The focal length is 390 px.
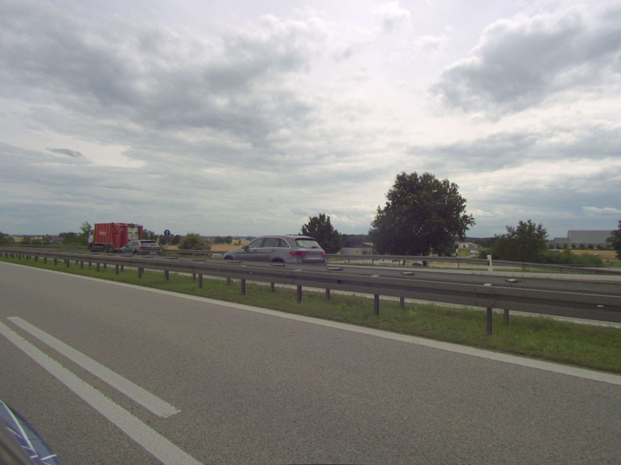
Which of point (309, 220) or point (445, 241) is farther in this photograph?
point (309, 220)

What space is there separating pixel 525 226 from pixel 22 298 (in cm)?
6711

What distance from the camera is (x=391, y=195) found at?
40.7m

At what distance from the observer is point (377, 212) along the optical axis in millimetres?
42510

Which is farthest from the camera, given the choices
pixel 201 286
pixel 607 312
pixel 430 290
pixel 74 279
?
pixel 74 279

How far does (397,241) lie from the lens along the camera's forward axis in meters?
39.7

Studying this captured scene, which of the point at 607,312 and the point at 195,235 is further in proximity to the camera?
the point at 195,235

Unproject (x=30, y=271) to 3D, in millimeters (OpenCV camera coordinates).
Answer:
(-12852, 1756, 18294)

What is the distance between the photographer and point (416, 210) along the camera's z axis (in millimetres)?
38269

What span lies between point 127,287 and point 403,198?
3294 cm

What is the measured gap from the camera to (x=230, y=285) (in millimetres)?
11914

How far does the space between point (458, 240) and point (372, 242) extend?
9.80 meters

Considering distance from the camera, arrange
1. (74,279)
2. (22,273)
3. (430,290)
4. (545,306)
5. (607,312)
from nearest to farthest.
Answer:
(607,312), (545,306), (430,290), (74,279), (22,273)

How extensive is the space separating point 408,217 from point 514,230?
35722 mm

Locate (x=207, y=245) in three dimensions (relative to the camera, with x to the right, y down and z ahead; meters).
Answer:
(-19.95, 2.34, 76.14)

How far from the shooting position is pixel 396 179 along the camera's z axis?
4106 centimetres

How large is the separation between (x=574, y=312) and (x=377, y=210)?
38208 mm

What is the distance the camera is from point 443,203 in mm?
39436

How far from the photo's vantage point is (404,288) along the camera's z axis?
6.22 metres

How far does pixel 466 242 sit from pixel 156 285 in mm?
36511

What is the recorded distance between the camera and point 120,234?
42.6 meters

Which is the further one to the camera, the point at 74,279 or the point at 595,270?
the point at 595,270

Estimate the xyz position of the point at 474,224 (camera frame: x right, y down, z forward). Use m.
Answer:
(17.53, -0.84, 40.65)
